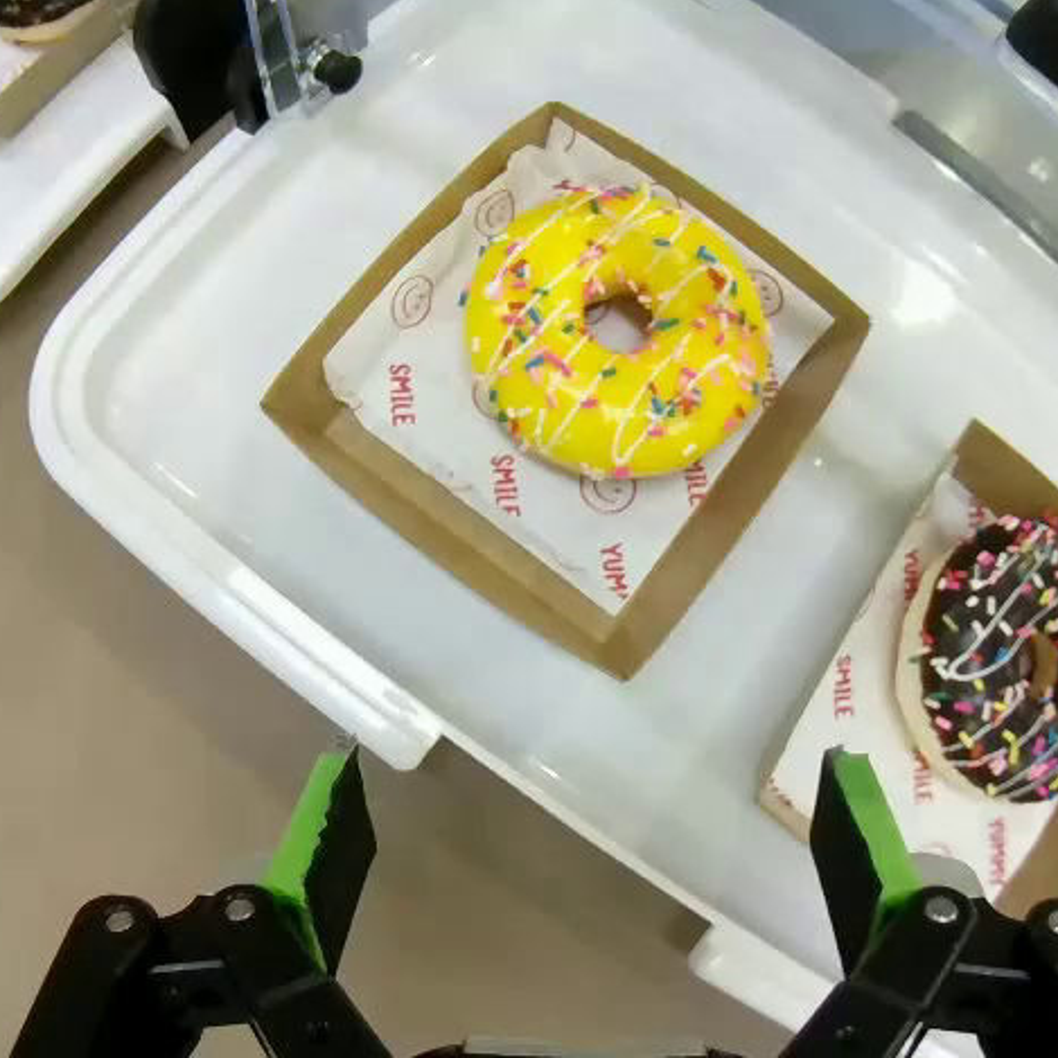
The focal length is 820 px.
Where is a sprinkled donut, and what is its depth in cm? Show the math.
Position in the image: (605, 413)
Opposite edges: (523, 215), (705, 450)
Span in the image = sqrt((705 - 523)**2 + (450 - 215)**2) = 297 px
True span ~ 8.9 cm
Depth = focal length * true span / span in the image = 820 * 8.9 / 297 = 24.6 cm
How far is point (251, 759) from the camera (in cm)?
23.5
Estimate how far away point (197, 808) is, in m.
0.231
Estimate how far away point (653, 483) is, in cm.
25.5
